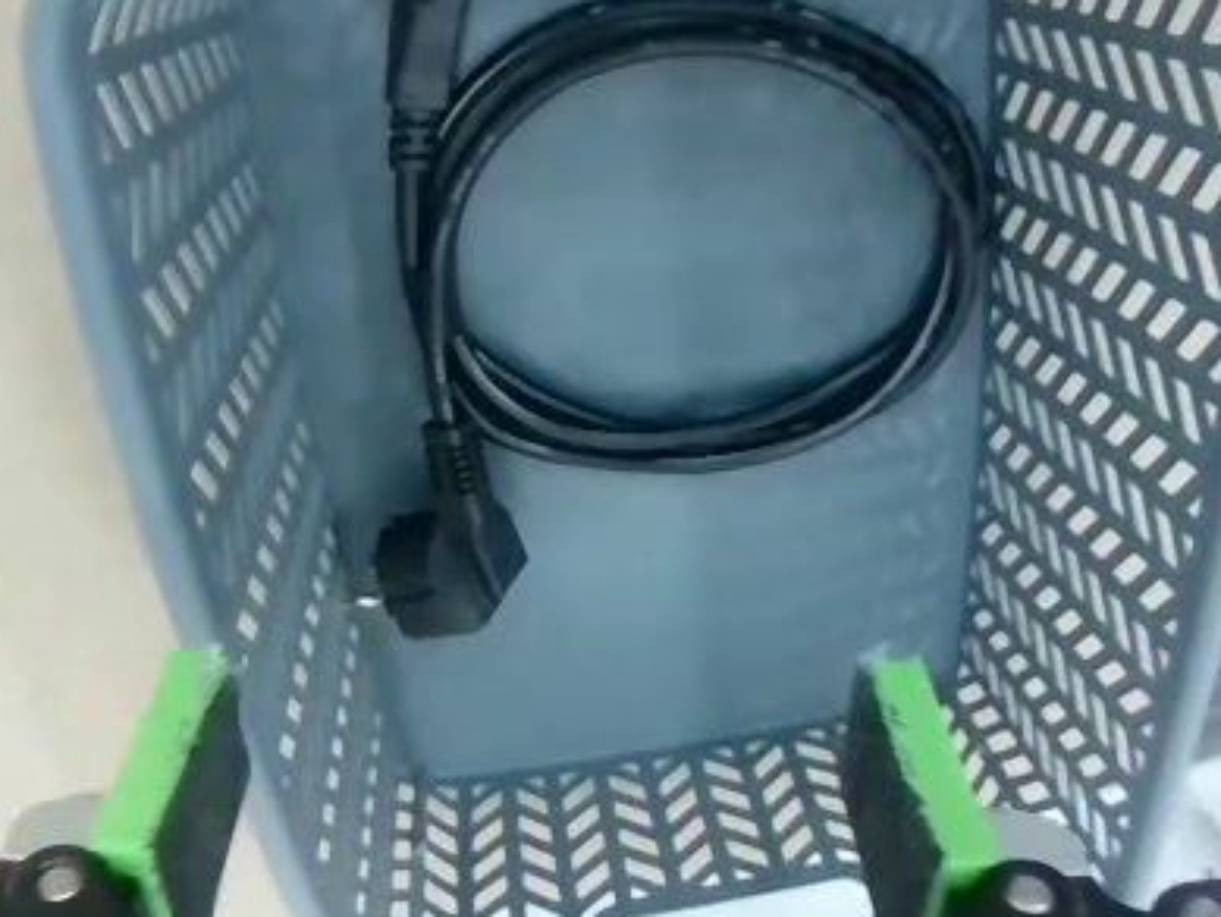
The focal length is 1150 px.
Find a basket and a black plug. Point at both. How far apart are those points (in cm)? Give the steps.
Basket: at (484, 805), depth ≈ 37.0 cm
Black plug: at (450, 560), depth ≈ 31.3 cm
Difference in the image plane ≈ 9.5 cm
Depth difference = 37.0 - 31.3 = 5.7 cm
Distance = √(difference in the image plane² + depth difference²) = √(9.5² + 5.7²) = 11.1 cm
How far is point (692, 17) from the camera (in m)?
0.280
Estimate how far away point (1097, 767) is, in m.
0.302
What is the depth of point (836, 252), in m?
0.321
